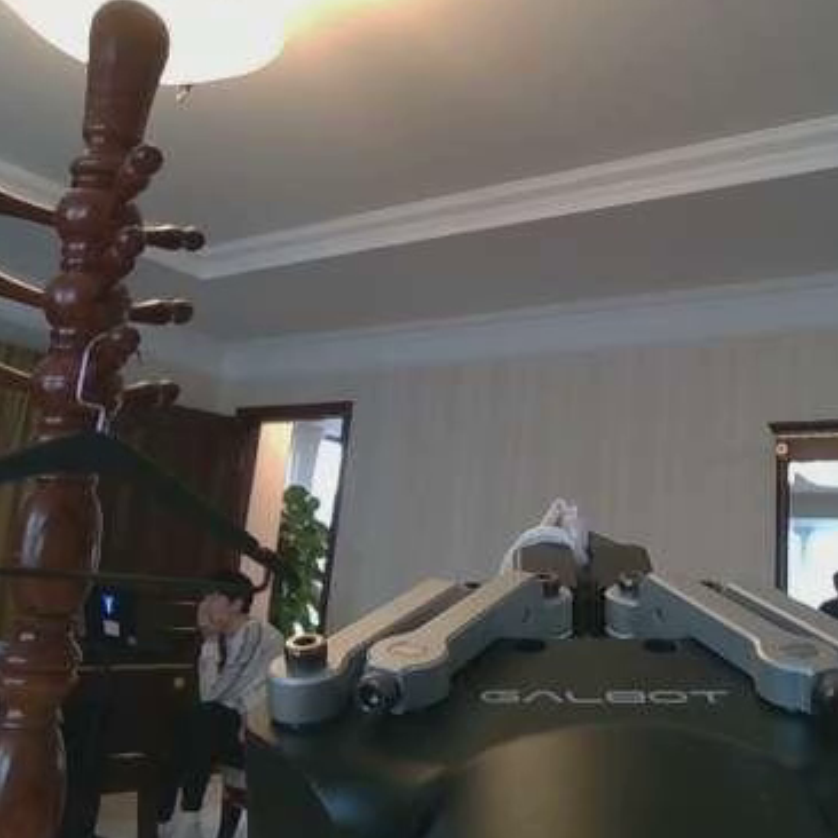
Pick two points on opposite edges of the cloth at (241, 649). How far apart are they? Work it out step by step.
True span ~ 34.0 cm
Endpoints: (223, 704), (251, 620)
Span in the image = sqrt((251 - 223)**2 + (704 - 620)**2) = 89 px
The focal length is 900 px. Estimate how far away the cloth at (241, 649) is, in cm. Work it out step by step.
Depth = focal length * true span / span in the image = 900 * 34.0 / 89 = 343.8 cm
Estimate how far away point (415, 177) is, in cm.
337.2
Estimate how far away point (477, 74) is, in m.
2.648
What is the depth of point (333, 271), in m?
4.068
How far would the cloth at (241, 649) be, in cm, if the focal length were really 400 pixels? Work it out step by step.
Depth = focal length * true span / span in the image = 400 * 34.0 / 89 = 152.8 cm
